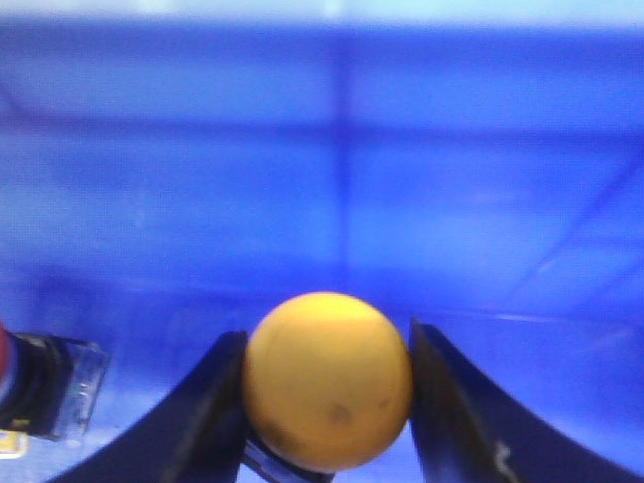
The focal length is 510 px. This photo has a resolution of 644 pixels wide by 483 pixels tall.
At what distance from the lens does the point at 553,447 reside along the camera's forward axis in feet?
0.228

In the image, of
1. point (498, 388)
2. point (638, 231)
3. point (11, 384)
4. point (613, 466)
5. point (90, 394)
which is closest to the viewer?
point (613, 466)

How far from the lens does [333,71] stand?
83mm

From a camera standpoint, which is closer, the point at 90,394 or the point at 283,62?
the point at 283,62

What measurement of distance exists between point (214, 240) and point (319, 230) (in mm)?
36

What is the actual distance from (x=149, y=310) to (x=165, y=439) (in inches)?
5.85

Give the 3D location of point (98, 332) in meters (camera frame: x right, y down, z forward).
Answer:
(-0.091, 0.037, 0.211)

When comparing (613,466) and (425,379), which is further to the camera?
(425,379)

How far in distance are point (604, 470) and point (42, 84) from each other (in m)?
0.107

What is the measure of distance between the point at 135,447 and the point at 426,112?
7.1 centimetres

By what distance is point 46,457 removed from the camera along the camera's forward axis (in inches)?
7.45

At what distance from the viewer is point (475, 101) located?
3.40 inches

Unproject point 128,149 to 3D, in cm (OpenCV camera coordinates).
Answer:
(-4.2, -2.0, 11.1)

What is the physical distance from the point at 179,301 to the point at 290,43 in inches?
6.22

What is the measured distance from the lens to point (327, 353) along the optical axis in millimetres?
99

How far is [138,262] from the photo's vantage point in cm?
18.4

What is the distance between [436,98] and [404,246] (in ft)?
0.217

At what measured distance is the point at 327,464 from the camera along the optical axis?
0.313 feet

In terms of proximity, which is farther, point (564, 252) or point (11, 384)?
point (11, 384)

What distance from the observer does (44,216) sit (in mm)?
152

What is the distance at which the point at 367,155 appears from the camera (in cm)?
10.5

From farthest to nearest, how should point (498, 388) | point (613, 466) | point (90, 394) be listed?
point (90, 394)
point (498, 388)
point (613, 466)

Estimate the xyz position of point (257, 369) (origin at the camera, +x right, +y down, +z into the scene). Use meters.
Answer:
(-0.013, 0.025, 0.099)
